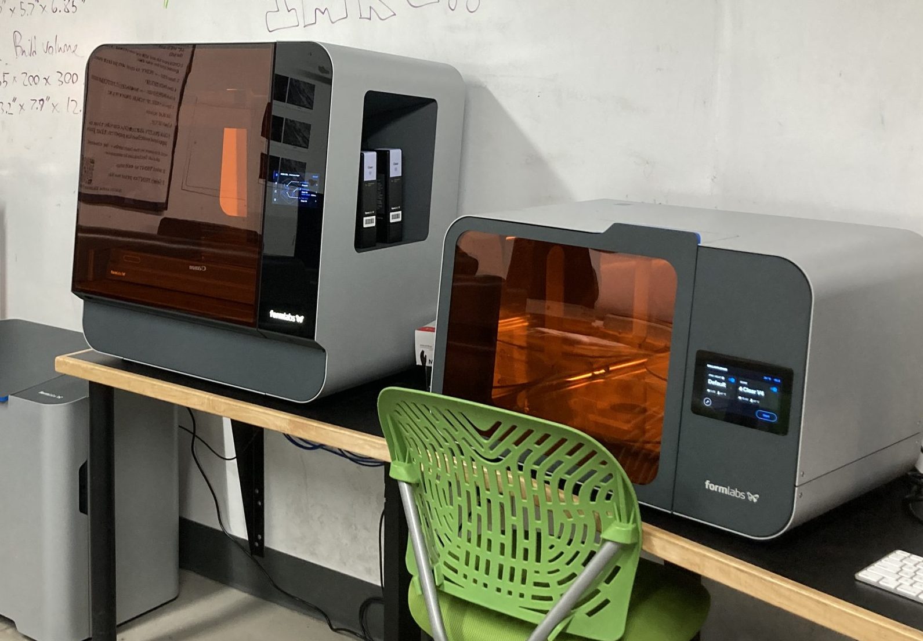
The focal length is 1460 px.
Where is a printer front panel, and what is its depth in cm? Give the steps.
Position in the image: (293, 189)
Edges: (285, 333), (304, 42)
Apparent size = √((304 - 285)² + (333 - 42)²) = 292 px
True size ≈ 59.8 cm
Distance = focal length × true size / apparent size = 1460 × 59.8 / 292 = 299.0 cm
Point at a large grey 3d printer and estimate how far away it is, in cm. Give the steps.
Position in the image: (261, 211)
Edges: (79, 231), (458, 186)
Apparent size = √((458 - 79)² + (231 - 186)²) = 382 px
True size ≈ 82.3 cm
Distance = focal length × true size / apparent size = 1460 × 82.3 / 382 = 314.5 cm
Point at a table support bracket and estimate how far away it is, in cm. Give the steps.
Position in the image: (251, 481)
Edges: (245, 422), (259, 555)
Apparent size = √((259 - 245)² + (555 - 422)²) = 134 px
True size ≈ 35.7 cm
Distance = focal length × true size / apparent size = 1460 × 35.7 / 134 = 389.0 cm
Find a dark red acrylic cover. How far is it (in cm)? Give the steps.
Position in the image: (176, 177)
Edges: (167, 307), (181, 47)
Apparent size = √((181 - 167)² + (307 - 47)²) = 260 px
True size ≈ 57.0 cm
Distance = focal length × true size / apparent size = 1460 × 57.0 / 260 = 320.1 cm
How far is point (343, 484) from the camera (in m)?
3.810
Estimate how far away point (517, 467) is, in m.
2.585
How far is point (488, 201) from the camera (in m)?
3.432
